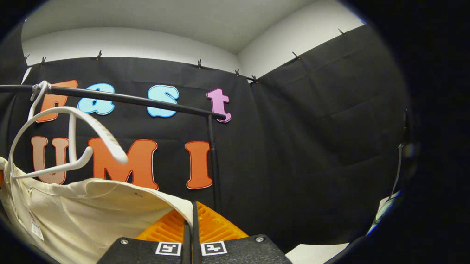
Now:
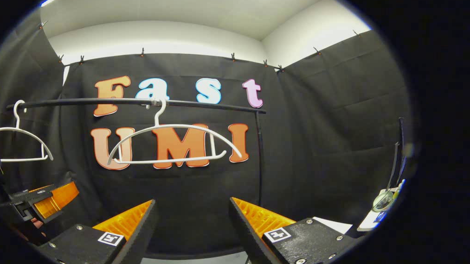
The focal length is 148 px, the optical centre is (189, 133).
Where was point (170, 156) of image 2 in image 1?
[107, 177]
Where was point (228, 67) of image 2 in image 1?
[191, 74]
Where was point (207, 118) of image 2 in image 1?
[161, 133]
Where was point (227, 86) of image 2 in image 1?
[186, 95]
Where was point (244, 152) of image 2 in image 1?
[206, 176]
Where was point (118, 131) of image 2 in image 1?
[54, 141]
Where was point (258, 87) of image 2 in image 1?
[226, 98]
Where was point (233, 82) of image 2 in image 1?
[195, 91]
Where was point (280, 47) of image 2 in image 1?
[256, 58]
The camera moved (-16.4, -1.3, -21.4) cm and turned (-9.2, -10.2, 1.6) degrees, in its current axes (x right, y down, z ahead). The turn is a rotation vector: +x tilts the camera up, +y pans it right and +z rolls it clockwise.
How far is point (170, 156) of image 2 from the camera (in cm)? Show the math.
Match in image 1: (107, 177)
Lens distortion: too large to triangulate
Estimated depth ~ 98.1 cm
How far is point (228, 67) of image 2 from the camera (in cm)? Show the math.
Match in image 1: (191, 74)
Lens distortion: too large to triangulate
Estimated depth ~ 115.1 cm
